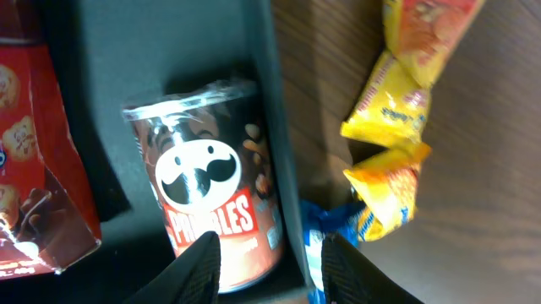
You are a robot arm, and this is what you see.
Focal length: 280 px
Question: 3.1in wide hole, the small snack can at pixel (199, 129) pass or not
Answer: yes

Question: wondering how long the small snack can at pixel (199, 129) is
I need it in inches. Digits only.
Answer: 4.0

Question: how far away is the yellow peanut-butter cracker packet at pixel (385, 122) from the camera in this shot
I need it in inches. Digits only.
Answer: 7.5

